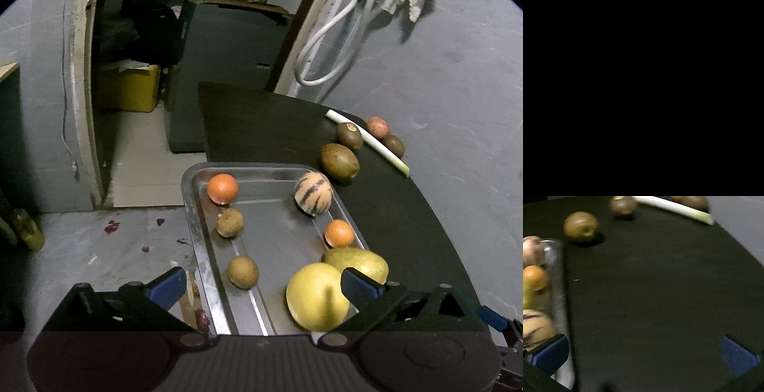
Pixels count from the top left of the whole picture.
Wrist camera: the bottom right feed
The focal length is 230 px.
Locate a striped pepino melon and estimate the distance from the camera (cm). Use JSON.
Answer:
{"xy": [526, 330], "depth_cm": 18.1}

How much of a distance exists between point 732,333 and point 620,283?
0.517 feet

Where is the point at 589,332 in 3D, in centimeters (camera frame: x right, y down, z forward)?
(-5.8, 4.3, 25.0)

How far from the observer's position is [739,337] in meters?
0.246

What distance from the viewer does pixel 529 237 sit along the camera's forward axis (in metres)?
0.316

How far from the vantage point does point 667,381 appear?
0.207 meters

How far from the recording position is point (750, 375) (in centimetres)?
7.2

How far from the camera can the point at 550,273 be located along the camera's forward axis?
32.4cm

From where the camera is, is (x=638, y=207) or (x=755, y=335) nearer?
(x=755, y=335)

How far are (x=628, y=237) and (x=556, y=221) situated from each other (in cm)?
18.0

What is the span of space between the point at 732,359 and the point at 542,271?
10.09 inches

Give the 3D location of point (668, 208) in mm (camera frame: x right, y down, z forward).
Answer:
(57, -192, 503)

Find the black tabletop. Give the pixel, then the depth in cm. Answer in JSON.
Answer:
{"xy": [673, 298], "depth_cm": 29.5}

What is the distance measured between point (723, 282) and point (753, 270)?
70mm

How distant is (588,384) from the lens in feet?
0.665

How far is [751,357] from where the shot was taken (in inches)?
3.74

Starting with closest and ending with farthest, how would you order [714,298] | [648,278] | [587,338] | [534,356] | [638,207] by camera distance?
[534,356]
[587,338]
[714,298]
[648,278]
[638,207]

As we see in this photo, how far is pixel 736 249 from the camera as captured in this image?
0.393 meters

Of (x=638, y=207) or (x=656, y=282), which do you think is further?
(x=638, y=207)
